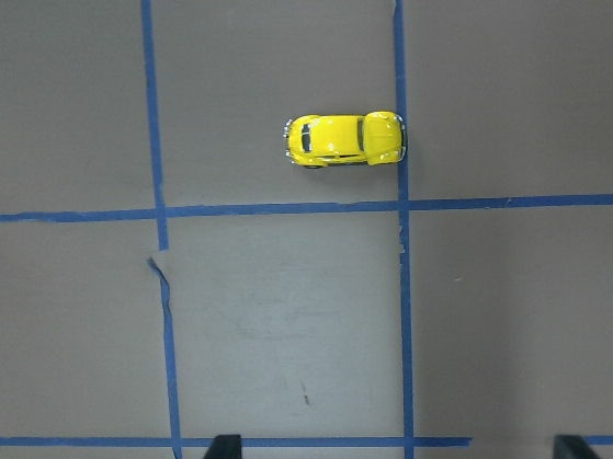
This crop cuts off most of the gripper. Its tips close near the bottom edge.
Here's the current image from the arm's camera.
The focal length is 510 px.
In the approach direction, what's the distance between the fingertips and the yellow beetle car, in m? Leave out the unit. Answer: 0.312
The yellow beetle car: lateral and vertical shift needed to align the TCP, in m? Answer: left 0.045 and up 0.133
